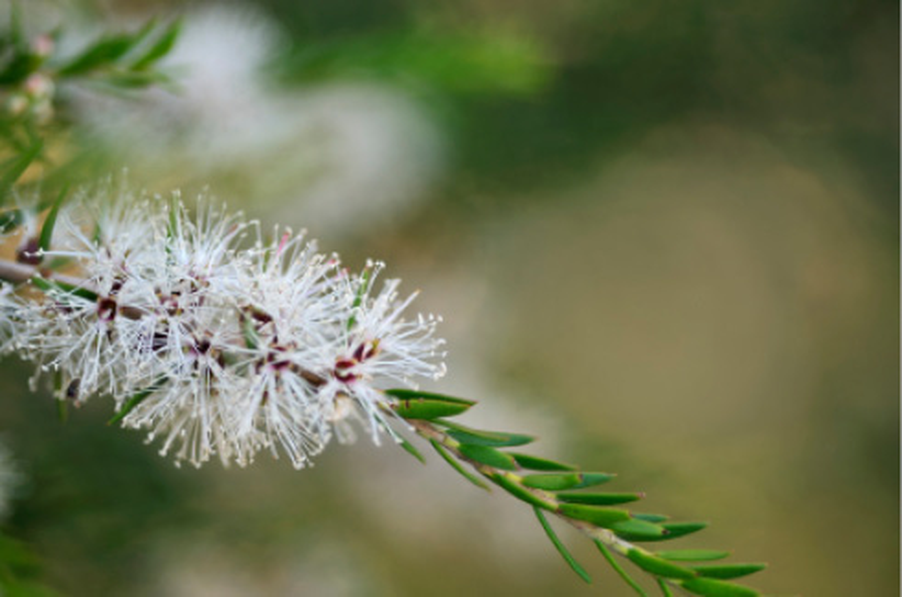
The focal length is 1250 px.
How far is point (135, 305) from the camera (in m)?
0.145
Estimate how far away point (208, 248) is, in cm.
15.3
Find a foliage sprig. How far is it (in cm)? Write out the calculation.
Position in the image: (570, 500)
Edge pixels: (386, 394), (754, 596)
Apparent size = sqrt((754 - 386)**2 + (596 - 394)**2) = 420 px
True size ~ 4.5 cm
Distance = focal length * true size / apparent size = 1250 * 4.5 / 420 = 13.4 cm
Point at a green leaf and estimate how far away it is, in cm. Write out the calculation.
Position in the image: (484, 436)
Edge pixels: (438, 421), (531, 441)
Apparent size = sqrt((531 - 438)**2 + (441 - 421)**2) = 95 px
True size ~ 1.0 cm
Distance = focal length * true size / apparent size = 1250 * 1.0 / 95 = 13.2 cm
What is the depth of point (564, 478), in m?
0.134
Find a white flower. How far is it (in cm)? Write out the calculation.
Position in the image: (377, 351)
Edge pixels: (351, 436), (397, 280)
Apparent size = sqrt((397 - 351)**2 + (436 - 280)**2) = 163 px
True size ~ 2.0 cm
Distance = focal length * true size / apparent size = 1250 * 2.0 / 163 = 15.3 cm
